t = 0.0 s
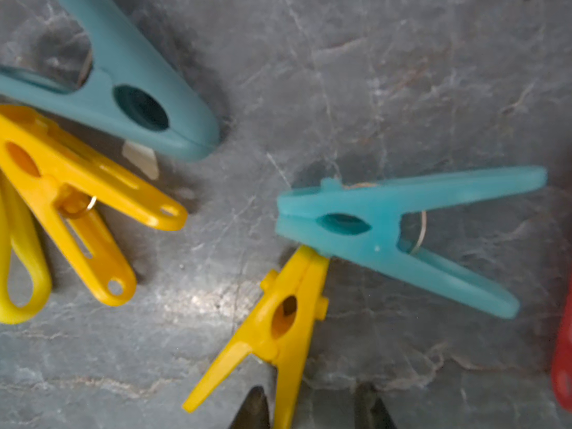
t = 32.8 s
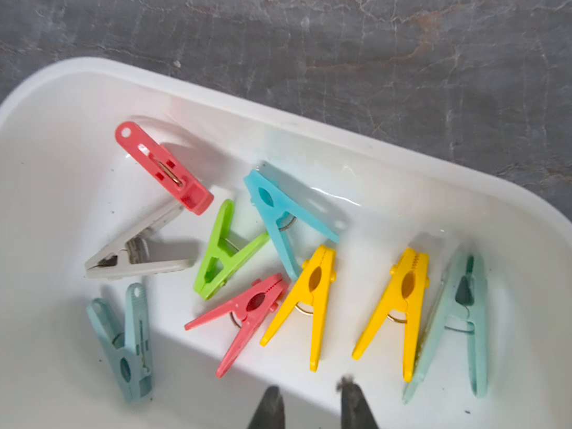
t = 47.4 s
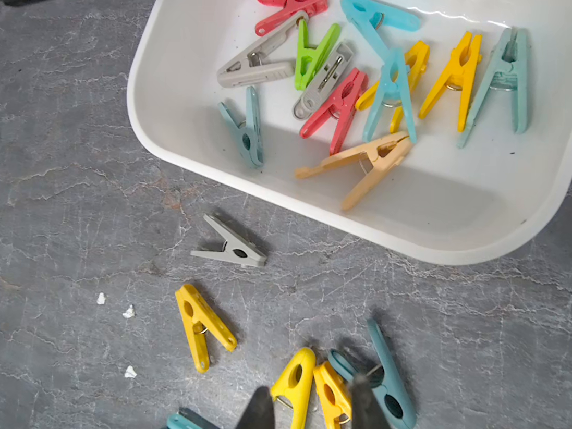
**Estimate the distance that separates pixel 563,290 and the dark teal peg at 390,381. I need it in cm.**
10.5 cm.

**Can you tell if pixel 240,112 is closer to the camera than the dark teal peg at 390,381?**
No.

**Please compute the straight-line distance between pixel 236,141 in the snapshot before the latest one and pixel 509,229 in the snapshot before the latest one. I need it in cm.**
11.7 cm.

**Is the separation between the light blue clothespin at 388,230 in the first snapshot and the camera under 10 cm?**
Yes.

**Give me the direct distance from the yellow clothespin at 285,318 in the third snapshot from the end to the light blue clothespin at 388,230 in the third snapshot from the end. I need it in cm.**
3.4 cm.

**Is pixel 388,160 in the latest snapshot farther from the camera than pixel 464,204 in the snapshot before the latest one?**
Yes.

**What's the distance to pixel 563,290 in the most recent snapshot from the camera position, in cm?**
18.5 cm.

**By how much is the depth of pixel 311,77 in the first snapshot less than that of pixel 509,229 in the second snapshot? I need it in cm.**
4.0 cm.

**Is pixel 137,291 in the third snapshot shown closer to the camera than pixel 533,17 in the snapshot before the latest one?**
No.

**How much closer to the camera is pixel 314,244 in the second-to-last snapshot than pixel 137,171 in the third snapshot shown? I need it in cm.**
12.1 cm.

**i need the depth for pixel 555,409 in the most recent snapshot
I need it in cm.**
17.9 cm.

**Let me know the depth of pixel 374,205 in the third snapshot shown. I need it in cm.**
22.4 cm.

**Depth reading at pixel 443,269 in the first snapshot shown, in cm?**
7.5 cm.

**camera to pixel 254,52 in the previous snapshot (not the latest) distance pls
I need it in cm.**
20.2 cm.

